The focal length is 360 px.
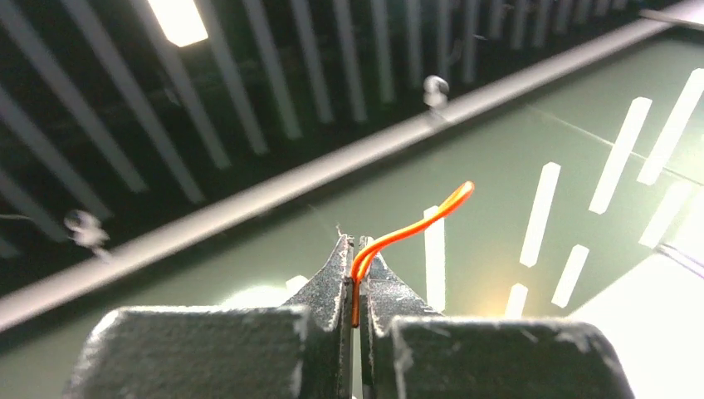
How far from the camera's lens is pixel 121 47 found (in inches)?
39.07

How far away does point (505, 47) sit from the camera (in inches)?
62.78

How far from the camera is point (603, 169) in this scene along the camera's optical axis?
1.207m

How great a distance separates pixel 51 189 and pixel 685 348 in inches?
55.61

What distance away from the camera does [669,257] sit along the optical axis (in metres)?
0.883

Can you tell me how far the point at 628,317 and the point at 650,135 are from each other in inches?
33.63

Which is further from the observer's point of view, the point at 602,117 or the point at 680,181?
the point at 602,117

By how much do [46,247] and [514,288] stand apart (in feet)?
4.688

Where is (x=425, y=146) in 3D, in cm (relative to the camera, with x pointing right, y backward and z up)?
(27.1, -144.2, 21.2)

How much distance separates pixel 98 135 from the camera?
1.068 m

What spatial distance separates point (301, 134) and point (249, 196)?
0.303 meters

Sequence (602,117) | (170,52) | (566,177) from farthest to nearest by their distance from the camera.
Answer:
(602,117)
(566,177)
(170,52)

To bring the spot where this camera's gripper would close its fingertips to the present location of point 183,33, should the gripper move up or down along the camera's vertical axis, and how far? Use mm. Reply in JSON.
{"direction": "up", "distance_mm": 495}

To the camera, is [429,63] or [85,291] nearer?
[85,291]

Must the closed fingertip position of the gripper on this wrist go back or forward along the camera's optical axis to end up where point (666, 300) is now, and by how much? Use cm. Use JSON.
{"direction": "forward", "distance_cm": 65.7}

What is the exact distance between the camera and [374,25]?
128.9 cm

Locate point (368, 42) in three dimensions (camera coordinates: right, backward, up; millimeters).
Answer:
(38, -1310, 573)

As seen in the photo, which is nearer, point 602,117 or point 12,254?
point 12,254

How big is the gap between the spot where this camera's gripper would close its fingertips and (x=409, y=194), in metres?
1.133

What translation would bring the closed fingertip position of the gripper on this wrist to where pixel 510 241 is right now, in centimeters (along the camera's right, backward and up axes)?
(44.9, -90.6, -10.4)

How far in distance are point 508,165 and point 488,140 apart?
0.168 meters

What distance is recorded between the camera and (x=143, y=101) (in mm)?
1083

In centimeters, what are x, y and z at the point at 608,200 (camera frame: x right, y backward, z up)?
(78.0, -110.4, -0.4)

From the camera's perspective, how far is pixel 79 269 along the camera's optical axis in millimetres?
1127

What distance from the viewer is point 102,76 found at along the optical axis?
3.297ft

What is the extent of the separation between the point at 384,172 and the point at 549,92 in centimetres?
87.3

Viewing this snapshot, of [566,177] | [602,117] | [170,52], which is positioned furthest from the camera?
[602,117]
